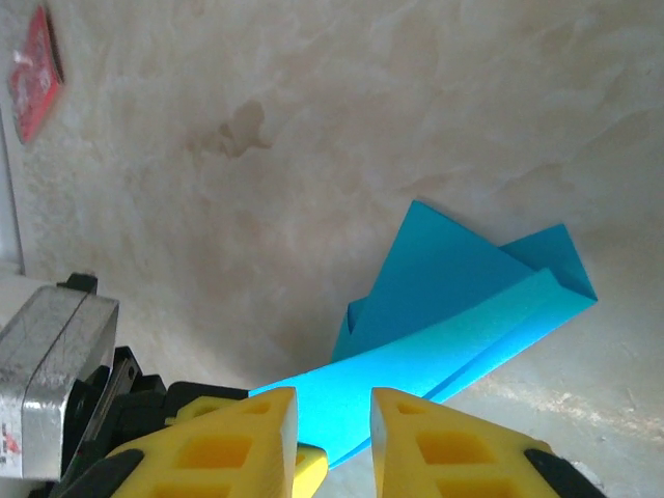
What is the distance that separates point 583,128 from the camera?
0.12 meters

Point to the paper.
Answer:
[457, 311]

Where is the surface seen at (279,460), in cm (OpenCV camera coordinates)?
(-0.9, 3.4, 6.7)

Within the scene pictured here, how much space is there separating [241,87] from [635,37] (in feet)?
0.57

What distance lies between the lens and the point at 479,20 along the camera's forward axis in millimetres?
135

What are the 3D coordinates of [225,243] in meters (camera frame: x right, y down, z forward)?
(-0.064, -0.006, 0.246)

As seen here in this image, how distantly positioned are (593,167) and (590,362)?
2.39 inches

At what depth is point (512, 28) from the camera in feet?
0.42

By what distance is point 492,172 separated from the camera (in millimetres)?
140

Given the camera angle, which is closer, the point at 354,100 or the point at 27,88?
the point at 354,100

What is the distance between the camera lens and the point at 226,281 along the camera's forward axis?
25.1 centimetres

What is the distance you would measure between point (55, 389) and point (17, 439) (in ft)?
0.06

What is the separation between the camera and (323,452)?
0.17 m

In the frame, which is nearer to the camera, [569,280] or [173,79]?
[569,280]

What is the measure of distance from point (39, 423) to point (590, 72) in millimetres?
178

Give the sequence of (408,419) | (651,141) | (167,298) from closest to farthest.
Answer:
(408,419), (651,141), (167,298)

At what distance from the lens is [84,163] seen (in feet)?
1.24

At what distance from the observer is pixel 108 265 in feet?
1.22
